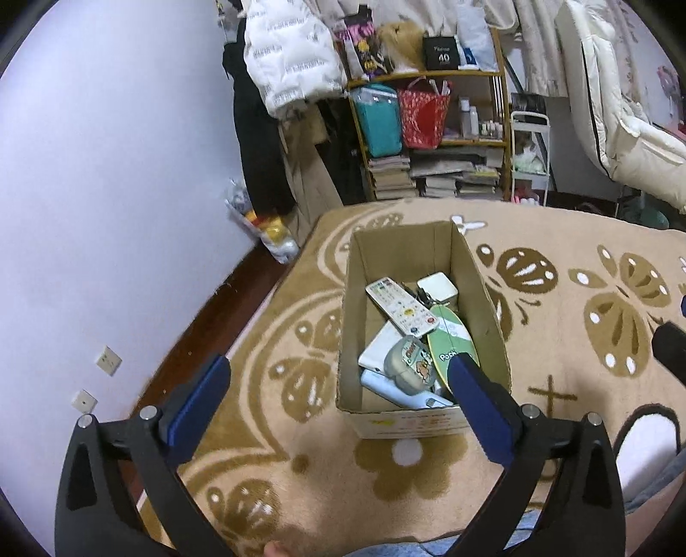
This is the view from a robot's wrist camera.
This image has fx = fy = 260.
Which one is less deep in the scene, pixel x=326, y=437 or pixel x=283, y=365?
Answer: Pixel x=326, y=437
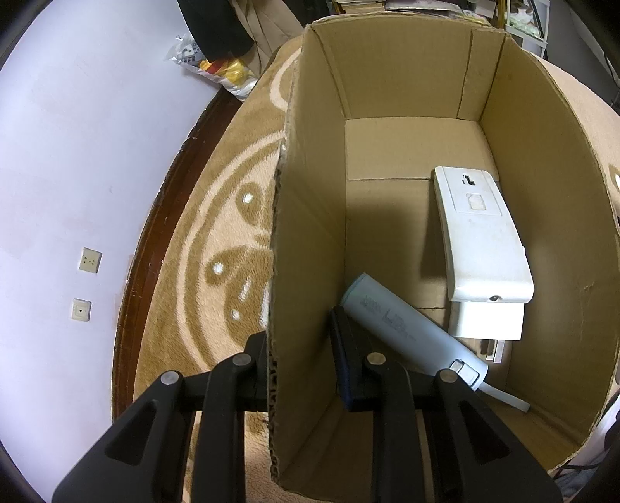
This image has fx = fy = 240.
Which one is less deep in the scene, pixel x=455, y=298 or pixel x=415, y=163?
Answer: Pixel x=455, y=298
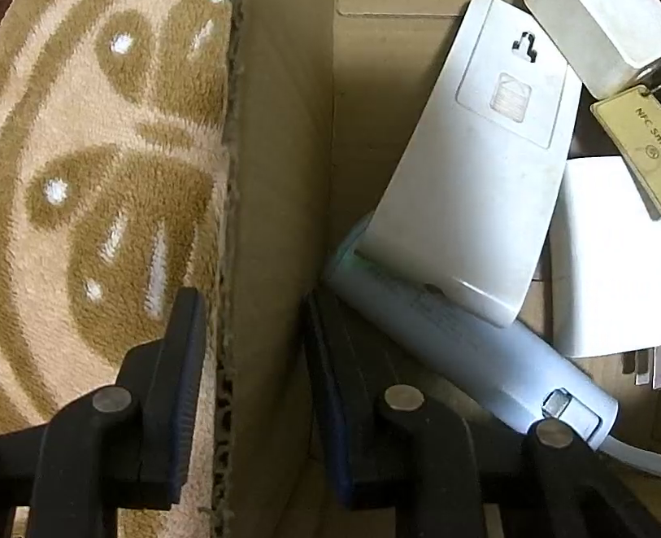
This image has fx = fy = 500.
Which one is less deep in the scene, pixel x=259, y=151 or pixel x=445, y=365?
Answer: Pixel x=259, y=151
